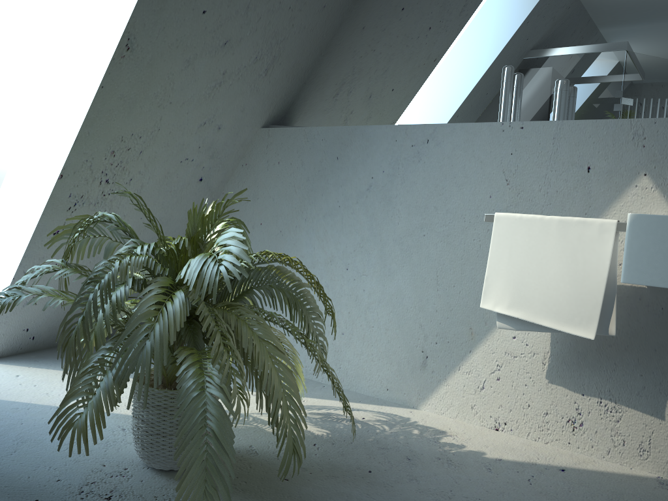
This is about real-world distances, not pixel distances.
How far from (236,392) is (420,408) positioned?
1.28 m

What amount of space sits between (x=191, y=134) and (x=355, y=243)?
2.99 ft

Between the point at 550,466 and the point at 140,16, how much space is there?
216cm

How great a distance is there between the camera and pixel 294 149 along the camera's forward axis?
9.34ft

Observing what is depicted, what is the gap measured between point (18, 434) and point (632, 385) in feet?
7.07

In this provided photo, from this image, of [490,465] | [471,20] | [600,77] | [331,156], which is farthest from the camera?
[331,156]

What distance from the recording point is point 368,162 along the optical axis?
2.61 meters

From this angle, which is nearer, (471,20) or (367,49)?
(471,20)

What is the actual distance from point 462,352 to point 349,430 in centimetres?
56

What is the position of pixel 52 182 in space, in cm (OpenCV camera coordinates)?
(-115, -28, 237)

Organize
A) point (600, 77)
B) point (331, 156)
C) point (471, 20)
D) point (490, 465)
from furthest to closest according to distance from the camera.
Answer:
point (331, 156)
point (471, 20)
point (600, 77)
point (490, 465)

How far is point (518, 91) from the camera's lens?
2347 mm

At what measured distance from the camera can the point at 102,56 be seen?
2159 mm

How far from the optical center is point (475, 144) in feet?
7.64

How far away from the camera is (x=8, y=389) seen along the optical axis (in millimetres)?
2445

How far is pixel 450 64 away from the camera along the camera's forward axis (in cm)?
251

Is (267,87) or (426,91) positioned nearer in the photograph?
(426,91)

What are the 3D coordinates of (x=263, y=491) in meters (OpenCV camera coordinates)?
(-0.21, 0.72, 1.73)

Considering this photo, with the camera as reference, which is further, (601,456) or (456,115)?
(456,115)

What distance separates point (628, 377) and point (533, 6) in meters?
1.46

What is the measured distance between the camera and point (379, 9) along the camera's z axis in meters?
2.69

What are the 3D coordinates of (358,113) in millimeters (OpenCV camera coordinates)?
(117, -658, 2773)

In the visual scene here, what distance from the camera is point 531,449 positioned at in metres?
2.16
